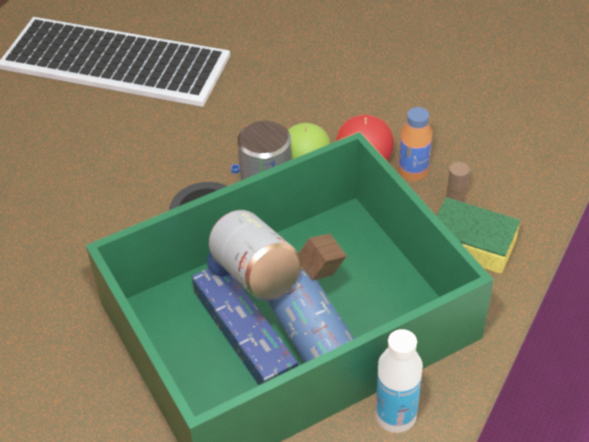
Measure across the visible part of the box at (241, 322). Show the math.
Actual size ≈ 5.5 cm
Endpoints: (224, 335), (259, 311)
Apparent size = √((259 − 224)² + (335 − 311)²) = 42 px
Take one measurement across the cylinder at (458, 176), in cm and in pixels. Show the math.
Actual size ≈ 5.3 cm
Endpoints: (455, 199), (460, 162)
Apparent size = √((460 − 455)² + (199 − 162)²) = 37 px
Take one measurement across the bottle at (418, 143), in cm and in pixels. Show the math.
Actual size ≈ 4.3 cm
Endpoints: (400, 142), (430, 145)
Apparent size = √((430 − 400)² + (145 − 142)²) = 30 px
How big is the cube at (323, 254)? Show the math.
Actual size ≈ 5.1 cm
Endpoints: (304, 269), (337, 244)
Apparent size = √((337 − 304)² + (269 − 244)²) = 41 px
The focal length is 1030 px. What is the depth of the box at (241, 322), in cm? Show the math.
Distance from the camera = focal length × actual size ÷ apparent size = 1030 × 5.5 ÷ 42 = 134.9 cm
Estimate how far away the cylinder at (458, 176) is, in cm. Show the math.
Distance from the camera = focal length × actual size ÷ apparent size = 1030 × 5.3 ÷ 37 = 147.5 cm
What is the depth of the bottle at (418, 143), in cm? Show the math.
Distance from the camera = focal length × actual size ÷ apparent size = 1030 × 4.3 ÷ 30 = 147.6 cm
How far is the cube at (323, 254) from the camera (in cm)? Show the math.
Distance from the camera = focal length × actual size ÷ apparent size = 1030 × 5.1 ÷ 41 = 128.1 cm
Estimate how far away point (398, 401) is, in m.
1.17
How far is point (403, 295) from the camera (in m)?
1.36
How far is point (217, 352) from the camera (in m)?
1.30
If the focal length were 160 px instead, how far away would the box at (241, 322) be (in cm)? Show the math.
Distance from the camera = focal length × actual size ÷ apparent size = 160 × 5.5 ÷ 42 = 21.0 cm
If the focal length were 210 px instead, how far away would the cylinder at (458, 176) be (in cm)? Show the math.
Distance from the camera = focal length × actual size ÷ apparent size = 210 × 5.3 ÷ 37 = 30.1 cm
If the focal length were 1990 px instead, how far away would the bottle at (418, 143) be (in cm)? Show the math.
Distance from the camera = focal length × actual size ÷ apparent size = 1990 × 4.3 ÷ 30 = 285.2 cm
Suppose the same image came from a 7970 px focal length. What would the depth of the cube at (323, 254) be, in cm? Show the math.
Distance from the camera = focal length × actual size ÷ apparent size = 7970 × 5.1 ÷ 41 = 991.4 cm
